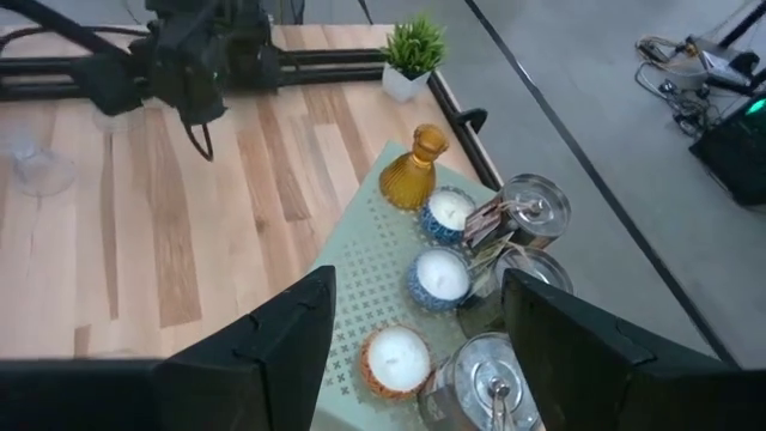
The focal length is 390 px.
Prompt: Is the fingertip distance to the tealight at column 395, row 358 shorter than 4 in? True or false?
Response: False.

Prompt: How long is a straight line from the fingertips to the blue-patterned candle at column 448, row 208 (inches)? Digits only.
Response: 12.8

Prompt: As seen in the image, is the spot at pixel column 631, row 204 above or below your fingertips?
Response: Above.

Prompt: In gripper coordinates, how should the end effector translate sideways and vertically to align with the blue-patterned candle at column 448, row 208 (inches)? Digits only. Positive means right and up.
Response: 2.4, -3.4

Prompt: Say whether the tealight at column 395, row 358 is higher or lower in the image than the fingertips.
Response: Lower.

